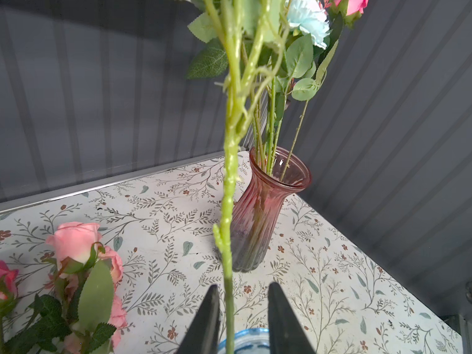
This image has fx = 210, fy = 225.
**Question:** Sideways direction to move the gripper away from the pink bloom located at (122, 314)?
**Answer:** right

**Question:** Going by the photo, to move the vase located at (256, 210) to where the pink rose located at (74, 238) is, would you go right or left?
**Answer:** left

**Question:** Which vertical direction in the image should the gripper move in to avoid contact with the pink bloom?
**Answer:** up

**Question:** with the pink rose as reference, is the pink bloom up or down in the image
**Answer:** down

